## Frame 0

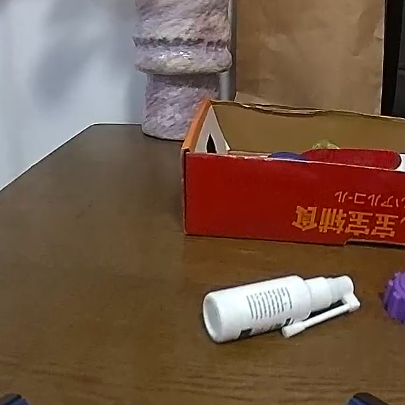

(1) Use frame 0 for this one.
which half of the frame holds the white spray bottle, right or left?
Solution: right
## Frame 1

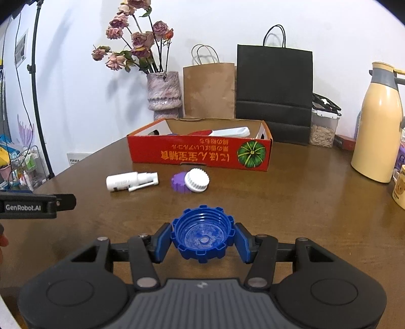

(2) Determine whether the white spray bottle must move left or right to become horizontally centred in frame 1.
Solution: right
